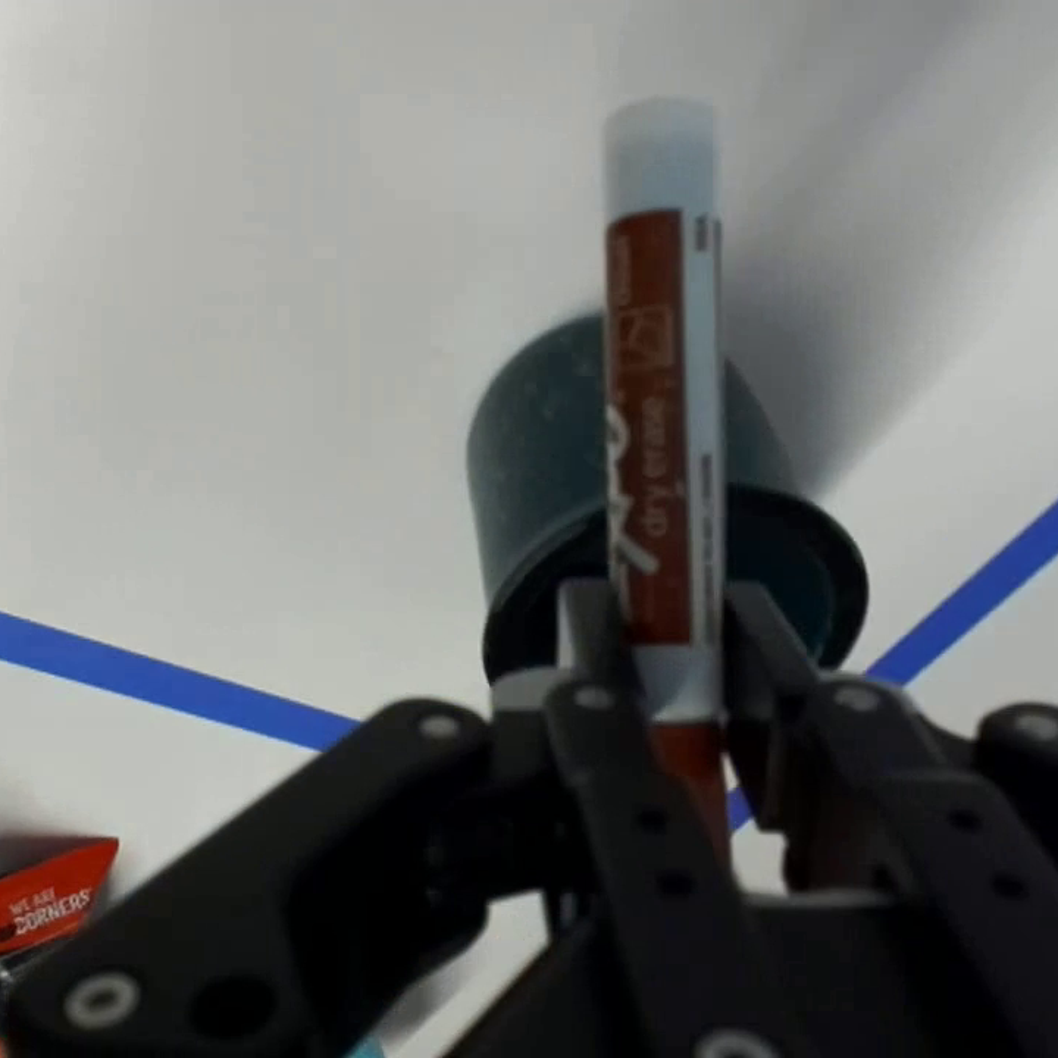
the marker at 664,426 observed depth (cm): 16
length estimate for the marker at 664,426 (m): 0.09
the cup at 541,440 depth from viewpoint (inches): 12
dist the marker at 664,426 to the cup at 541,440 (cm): 15
